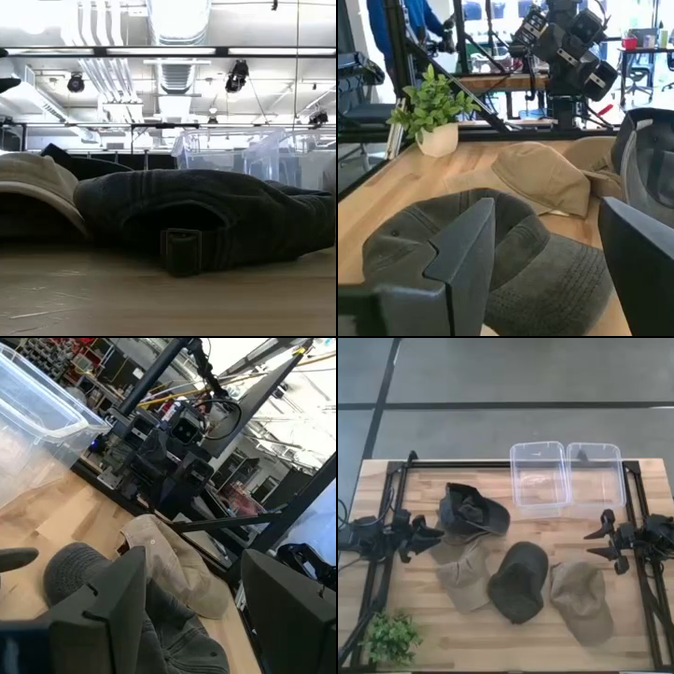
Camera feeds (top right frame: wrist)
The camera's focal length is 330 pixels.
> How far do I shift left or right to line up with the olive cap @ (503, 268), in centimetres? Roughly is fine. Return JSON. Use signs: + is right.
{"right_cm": -3}
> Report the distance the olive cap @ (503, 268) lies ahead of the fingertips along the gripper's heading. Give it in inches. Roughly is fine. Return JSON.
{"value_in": 6}
